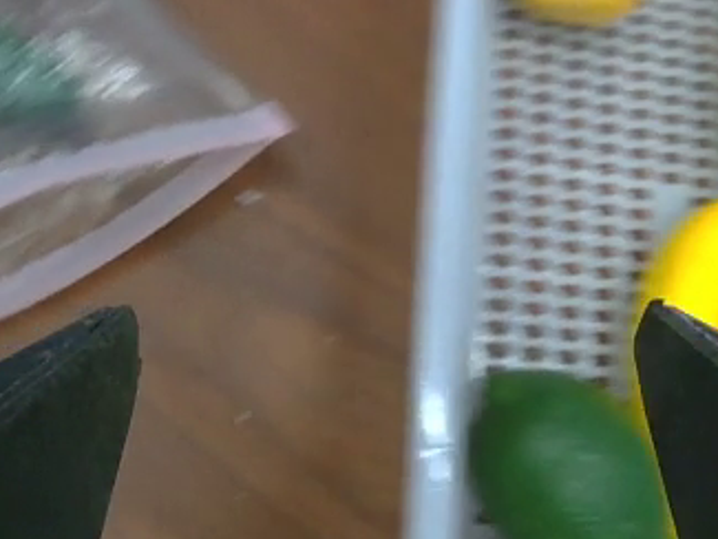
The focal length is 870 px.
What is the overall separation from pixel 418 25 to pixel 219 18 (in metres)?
0.088

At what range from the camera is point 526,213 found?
375 millimetres

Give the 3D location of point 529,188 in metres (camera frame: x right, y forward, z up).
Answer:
(0.074, 0.376, 0.035)

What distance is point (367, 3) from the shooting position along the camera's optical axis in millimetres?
383

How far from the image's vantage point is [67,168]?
0.999 feet

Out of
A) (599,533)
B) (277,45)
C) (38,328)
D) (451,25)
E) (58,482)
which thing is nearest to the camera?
(58,482)

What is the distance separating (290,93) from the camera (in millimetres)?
370

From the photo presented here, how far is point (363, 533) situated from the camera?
34.6 cm

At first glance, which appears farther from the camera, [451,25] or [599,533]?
[599,533]

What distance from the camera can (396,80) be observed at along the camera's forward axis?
1.243 feet

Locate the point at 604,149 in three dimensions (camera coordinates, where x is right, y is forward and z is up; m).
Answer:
(0.112, 0.390, 0.055)

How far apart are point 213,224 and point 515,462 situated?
0.497 feet

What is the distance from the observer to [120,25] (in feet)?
1.187

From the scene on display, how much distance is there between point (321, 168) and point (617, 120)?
5.40 inches

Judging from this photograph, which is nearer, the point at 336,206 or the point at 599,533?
the point at 599,533

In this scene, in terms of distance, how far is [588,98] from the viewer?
0.388 meters

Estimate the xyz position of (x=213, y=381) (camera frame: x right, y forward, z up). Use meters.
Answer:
(-0.057, 0.347, -0.043)

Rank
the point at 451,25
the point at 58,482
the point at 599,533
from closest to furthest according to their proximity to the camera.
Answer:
the point at 58,482 → the point at 451,25 → the point at 599,533

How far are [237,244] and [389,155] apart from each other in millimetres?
75

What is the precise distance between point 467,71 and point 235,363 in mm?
152

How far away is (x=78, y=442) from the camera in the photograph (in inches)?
4.85

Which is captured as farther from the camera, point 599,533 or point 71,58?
point 71,58
